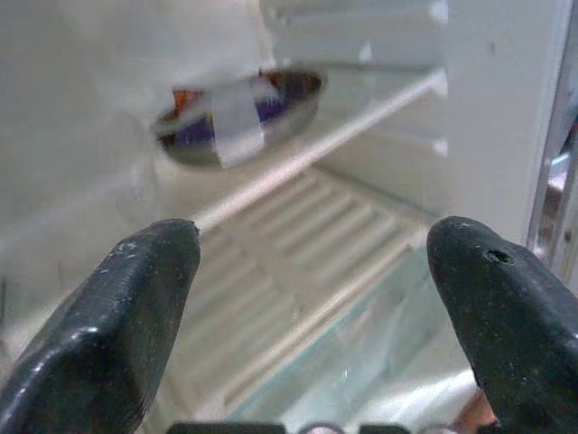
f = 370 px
Ranking the spot at (340, 46) and the spot at (275, 23) by distance from the camera, which comes out farther? the spot at (275, 23)
The spot at (200, 213) — depth, in cm? roughly 24.9 centimeters
Is the distance from the camera to the spot at (368, 300) greater than the distance to the spot at (323, 121)? Yes or no? yes
How far apart, point to point, are the spot at (275, 23) and the spot at (368, 273), in cm? roughly 33.8 centimeters
